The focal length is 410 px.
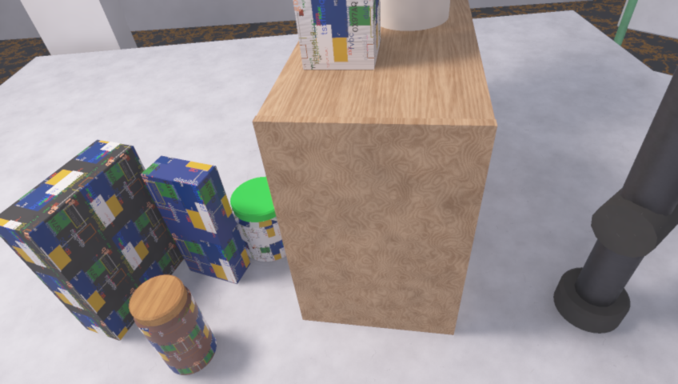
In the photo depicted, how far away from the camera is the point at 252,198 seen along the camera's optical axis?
1.861ft

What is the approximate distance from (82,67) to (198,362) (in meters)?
1.093

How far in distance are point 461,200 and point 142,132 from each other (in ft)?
2.577

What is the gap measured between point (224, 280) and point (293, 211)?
24.9 centimetres

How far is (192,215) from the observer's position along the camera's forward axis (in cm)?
50.3

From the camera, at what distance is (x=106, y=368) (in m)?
0.503

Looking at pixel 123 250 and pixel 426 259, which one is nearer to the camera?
pixel 426 259

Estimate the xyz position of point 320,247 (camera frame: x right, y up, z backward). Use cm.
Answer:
(-2.0, -5.8, -42.7)

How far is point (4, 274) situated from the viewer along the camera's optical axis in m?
0.631

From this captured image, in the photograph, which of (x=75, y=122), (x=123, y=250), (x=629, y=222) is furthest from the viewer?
(x=75, y=122)

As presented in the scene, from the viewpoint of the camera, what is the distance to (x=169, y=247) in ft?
1.933

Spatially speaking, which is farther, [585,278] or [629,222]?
[585,278]

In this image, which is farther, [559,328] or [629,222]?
[559,328]

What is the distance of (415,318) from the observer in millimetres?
489

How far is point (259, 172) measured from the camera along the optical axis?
0.769 meters

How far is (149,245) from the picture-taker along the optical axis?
550mm

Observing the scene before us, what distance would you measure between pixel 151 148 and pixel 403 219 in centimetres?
66.7

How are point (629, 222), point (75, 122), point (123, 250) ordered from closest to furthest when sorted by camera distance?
point (629, 222)
point (123, 250)
point (75, 122)

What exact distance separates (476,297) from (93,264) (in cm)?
46.8

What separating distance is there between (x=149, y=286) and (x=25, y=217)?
0.137m

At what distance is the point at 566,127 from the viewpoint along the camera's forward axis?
2.620 ft

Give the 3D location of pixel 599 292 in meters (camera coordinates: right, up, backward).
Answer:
(0.292, -0.112, -0.461)

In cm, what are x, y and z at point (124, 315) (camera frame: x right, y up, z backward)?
(-27.5, -15.9, -52.8)
